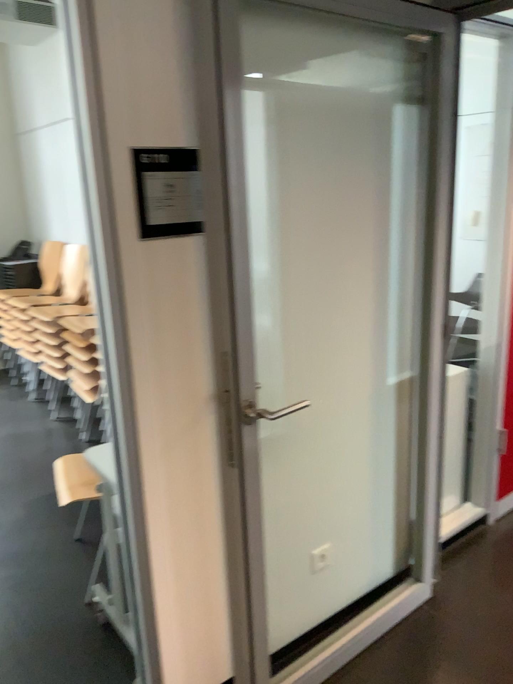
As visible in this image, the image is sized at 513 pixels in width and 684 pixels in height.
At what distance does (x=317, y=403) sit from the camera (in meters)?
1.90

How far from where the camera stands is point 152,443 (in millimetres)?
1534

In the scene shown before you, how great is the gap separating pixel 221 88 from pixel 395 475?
1.49 meters

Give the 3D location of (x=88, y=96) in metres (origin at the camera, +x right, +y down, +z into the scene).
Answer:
(-0.38, -0.54, 1.29)

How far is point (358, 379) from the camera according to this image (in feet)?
6.62

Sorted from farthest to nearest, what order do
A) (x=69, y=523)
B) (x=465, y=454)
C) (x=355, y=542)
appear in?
(x=69, y=523) > (x=465, y=454) > (x=355, y=542)

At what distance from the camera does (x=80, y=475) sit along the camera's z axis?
7.79ft

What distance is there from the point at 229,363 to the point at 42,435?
273 cm

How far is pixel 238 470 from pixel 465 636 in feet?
3.94

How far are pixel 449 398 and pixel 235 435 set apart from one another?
1.49m

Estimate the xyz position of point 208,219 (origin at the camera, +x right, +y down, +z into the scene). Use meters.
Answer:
(-0.12, -0.29, 1.41)

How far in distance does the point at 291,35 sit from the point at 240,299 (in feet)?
2.39

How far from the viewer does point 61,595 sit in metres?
2.38

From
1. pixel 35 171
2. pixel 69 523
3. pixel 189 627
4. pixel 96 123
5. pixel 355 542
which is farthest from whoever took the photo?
pixel 35 171

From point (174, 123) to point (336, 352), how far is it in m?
0.93

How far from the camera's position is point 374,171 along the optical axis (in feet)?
6.05

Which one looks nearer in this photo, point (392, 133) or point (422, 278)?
point (392, 133)

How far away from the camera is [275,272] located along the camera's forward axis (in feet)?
5.44

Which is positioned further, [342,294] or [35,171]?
[35,171]

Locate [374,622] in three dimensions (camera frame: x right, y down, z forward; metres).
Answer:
(0.43, 1.05, 2.07)

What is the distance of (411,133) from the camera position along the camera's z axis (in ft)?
6.09

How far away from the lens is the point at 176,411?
5.01 ft
